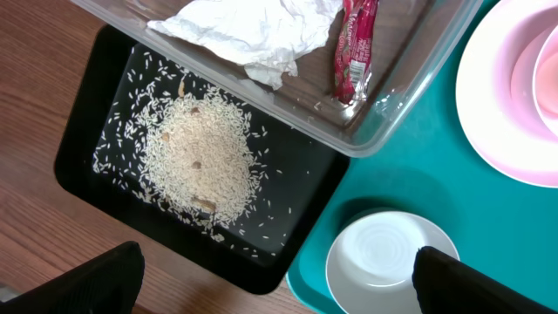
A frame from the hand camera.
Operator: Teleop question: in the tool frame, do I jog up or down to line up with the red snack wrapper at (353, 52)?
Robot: In the gripper frame, pointing straight at the red snack wrapper at (353, 52) requires the gripper to move up.
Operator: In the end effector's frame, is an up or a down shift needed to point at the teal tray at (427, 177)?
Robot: For pointing at the teal tray at (427, 177), the required vertical shift in the gripper frame is down.
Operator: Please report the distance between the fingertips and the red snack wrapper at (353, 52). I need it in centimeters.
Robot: The gap from the gripper tips to the red snack wrapper at (353, 52) is around 19.9 centimeters.
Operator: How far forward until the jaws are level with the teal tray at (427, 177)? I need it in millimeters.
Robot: The forward distance from the fingertips along the gripper's axis to the teal tray at (427, 177) is 181 millimeters.
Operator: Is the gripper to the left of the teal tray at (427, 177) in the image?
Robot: Yes
